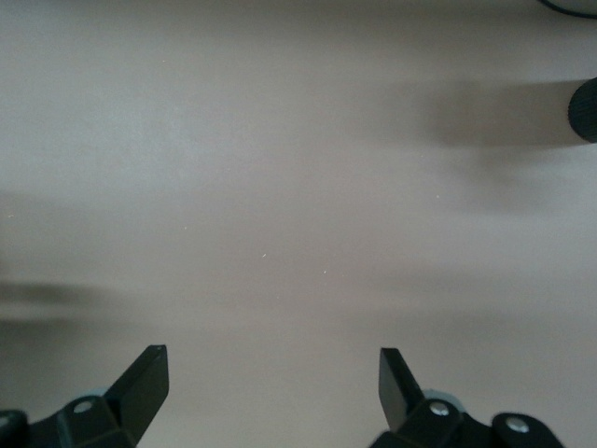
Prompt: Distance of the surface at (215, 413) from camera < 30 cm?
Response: No

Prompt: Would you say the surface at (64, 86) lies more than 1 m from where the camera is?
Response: No

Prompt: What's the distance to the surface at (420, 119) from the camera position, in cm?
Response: Roughly 55.0 cm.

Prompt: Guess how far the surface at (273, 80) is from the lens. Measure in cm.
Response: Roughly 54.9 cm from the viewpoint.

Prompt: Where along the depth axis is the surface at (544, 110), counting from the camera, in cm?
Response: Depth: 54.6 cm.

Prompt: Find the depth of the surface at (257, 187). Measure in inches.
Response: The camera is 22.2 in from the surface at (257, 187).

